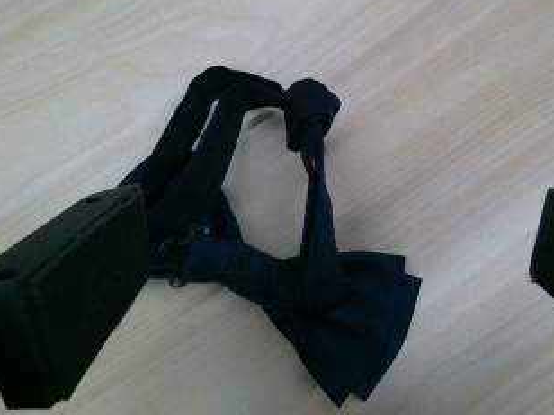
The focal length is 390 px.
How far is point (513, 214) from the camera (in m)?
0.153
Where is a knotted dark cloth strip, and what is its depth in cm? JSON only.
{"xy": [335, 295], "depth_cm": 13.4}
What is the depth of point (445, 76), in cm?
16.0
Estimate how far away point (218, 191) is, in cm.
13.6
